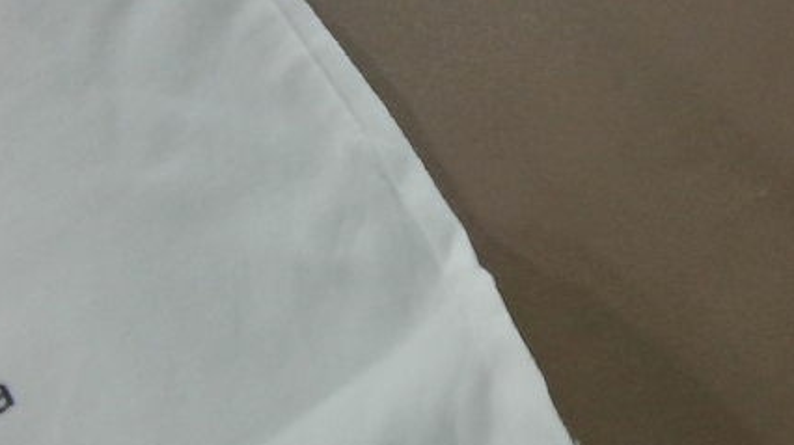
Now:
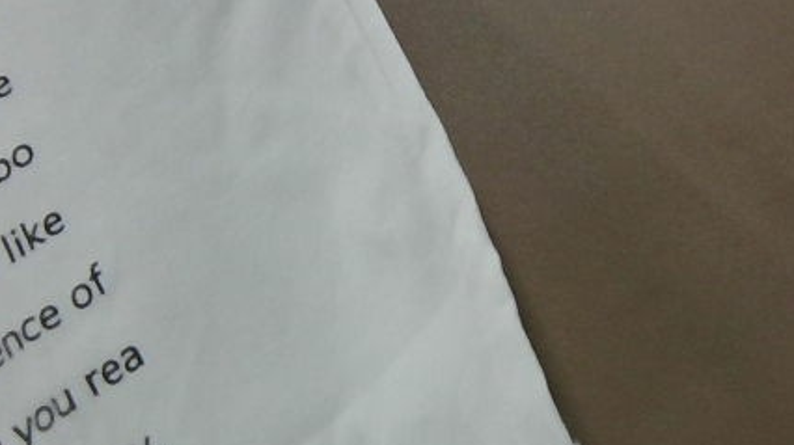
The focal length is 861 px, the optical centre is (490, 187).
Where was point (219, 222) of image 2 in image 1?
[104, 243]
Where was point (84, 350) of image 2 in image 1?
out of view
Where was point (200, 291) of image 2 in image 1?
[80, 321]
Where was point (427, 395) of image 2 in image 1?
[334, 444]
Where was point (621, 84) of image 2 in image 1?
[558, 94]
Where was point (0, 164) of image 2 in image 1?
out of view
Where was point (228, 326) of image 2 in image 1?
[110, 362]
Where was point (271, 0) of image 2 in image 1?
out of view
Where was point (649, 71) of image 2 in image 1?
[589, 80]
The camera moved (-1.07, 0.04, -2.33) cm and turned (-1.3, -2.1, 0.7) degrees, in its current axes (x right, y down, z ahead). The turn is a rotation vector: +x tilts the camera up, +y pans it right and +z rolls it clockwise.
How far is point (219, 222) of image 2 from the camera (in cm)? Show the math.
Match in image 1: (104, 243)
Lens distortion: small
Without the rotation = (104, 243) rotated by (1.3, 2.1, -0.7) degrees = (142, 227)
Disparity in x = 142 - 219 = -77 px
Pixels from centre = 142 - 490 = -348 px
Depth = (focal length × move right - pixels from centre × move ahead) / disparity = (861 × (-1.07) - (-348) × (-2.33)) / (-77) = (-921.27 - 810.84) / (-77) = -1732.11 / (-77) = 22.5 cm
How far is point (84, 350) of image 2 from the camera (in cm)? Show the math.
Match in image 1: out of view, so can't triangulate
Estimated depth ≈ 22.9 cm
